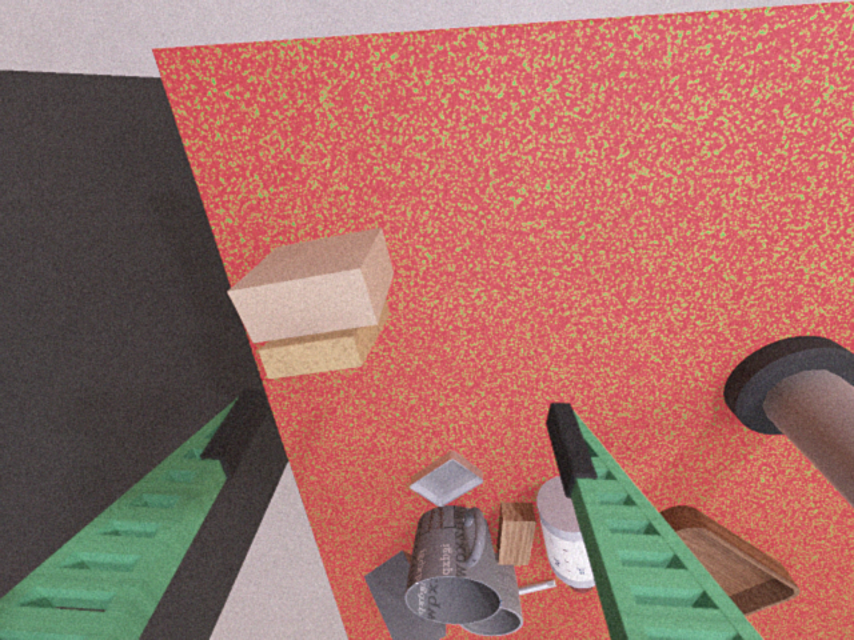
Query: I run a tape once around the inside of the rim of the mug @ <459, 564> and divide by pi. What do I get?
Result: 92 millimeters
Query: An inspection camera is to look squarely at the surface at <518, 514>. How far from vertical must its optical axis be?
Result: 88 deg
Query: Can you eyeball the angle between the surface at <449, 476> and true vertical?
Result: 90 deg
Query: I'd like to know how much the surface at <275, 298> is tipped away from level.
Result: 0 deg
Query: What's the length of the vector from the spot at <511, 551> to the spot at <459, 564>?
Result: 89 millimeters
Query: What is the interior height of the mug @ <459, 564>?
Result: 72 millimeters
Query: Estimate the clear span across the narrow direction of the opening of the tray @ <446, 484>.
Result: 43 millimeters
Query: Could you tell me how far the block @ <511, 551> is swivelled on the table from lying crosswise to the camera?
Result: 88 deg
